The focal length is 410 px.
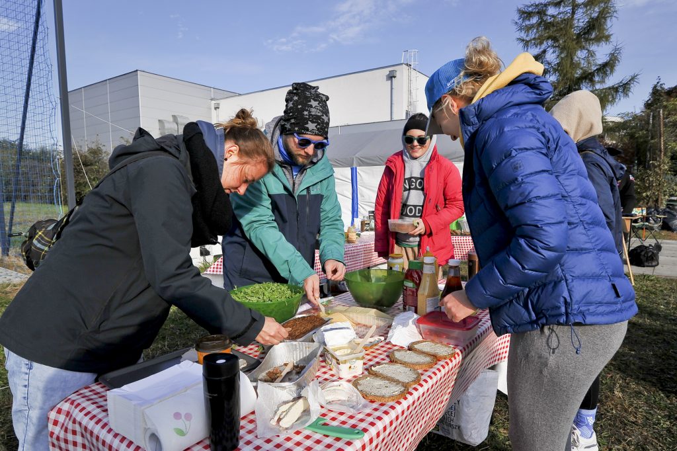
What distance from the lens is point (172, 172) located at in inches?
46.3

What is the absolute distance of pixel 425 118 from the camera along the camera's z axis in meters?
3.65

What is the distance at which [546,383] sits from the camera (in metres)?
1.27

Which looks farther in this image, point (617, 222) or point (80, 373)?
point (617, 222)

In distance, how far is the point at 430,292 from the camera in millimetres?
1829

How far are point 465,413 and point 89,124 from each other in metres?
32.5

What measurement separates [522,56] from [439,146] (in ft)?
27.5

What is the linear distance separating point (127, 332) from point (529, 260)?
1.22 m

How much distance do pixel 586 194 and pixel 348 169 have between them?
406 inches

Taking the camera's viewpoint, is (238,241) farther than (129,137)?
No

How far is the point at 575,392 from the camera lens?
4.14ft

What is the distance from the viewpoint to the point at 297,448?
0.98m

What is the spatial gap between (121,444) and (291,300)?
82 cm

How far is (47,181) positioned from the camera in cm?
767

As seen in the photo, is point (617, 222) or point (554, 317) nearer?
point (554, 317)

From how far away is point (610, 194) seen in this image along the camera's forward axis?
2445 millimetres

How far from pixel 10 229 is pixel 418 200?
7.73m

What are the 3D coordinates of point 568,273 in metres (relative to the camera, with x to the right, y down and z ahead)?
(0.67, 0.14, 1.19)

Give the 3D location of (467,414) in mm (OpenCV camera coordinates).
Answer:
(681, 999, 2162)

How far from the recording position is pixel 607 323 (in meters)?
1.22

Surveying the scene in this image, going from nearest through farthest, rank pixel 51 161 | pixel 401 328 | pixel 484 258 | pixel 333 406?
1. pixel 333 406
2. pixel 484 258
3. pixel 401 328
4. pixel 51 161

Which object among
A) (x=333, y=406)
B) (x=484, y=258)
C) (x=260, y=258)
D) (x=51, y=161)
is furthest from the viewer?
(x=51, y=161)

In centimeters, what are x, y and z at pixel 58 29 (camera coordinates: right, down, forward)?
(-342, -239, 499)
